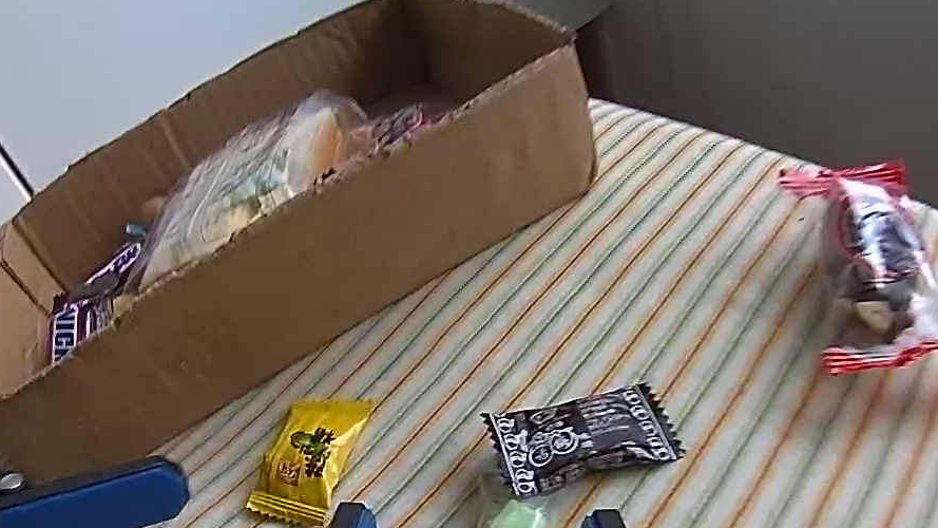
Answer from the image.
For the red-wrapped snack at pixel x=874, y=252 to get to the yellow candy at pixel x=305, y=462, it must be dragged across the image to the left.
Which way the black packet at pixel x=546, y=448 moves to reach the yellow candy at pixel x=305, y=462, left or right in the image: left.
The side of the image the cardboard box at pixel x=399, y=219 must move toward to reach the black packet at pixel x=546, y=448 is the right.
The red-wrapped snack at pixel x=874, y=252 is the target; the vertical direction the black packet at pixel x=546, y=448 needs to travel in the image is up.
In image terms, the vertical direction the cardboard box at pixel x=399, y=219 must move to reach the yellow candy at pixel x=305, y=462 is down.
